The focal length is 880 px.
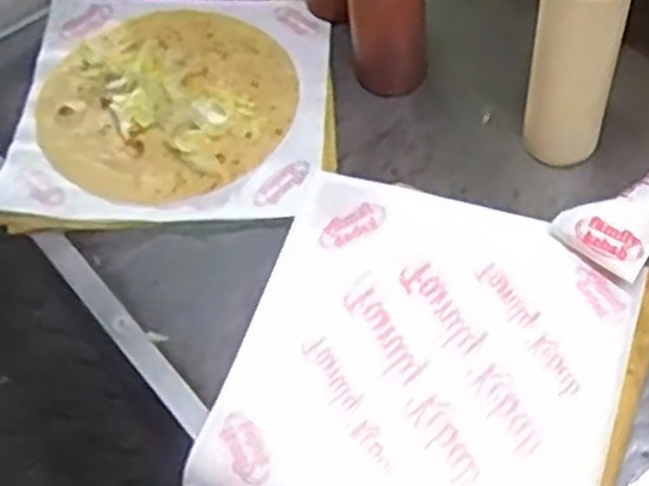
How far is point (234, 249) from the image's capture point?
0.68 metres

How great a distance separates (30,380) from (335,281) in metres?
1.48

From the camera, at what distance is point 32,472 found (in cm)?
183.5

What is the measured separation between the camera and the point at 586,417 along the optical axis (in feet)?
1.83

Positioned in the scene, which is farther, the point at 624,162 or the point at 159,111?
the point at 159,111

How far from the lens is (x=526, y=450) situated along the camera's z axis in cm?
55.3

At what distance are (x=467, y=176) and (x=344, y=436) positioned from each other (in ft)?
0.79

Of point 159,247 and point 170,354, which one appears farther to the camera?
point 159,247

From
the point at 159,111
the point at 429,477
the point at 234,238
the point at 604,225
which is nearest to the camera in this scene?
the point at 429,477

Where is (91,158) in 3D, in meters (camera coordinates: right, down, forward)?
(-0.186, -0.068, 0.740)

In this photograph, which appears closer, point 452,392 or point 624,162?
point 452,392

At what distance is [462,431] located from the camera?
0.57 metres

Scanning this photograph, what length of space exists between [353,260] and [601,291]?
0.18 m

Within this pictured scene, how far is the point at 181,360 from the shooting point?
2.040 feet

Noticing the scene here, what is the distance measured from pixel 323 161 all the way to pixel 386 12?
12.8 centimetres

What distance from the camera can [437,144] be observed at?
0.72 meters

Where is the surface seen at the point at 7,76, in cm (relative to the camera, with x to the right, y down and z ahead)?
(-29.0, -15.5, 85.8)

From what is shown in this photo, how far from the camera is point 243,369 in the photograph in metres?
0.61

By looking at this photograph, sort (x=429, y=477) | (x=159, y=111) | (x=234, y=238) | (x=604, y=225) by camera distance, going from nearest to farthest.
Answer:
1. (x=429, y=477)
2. (x=604, y=225)
3. (x=234, y=238)
4. (x=159, y=111)

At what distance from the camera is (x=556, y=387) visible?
57.5 centimetres

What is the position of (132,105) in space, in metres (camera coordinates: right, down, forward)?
(-0.159, -0.115, 0.764)

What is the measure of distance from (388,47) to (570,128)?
0.553 feet

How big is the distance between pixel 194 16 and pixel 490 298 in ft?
1.32
